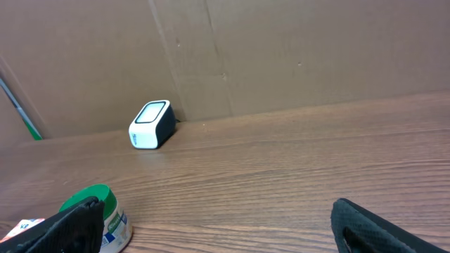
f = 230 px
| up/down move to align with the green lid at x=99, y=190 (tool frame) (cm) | down by 14 |
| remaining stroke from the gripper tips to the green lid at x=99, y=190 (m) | 0.17 |
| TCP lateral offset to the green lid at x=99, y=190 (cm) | left by 17 |
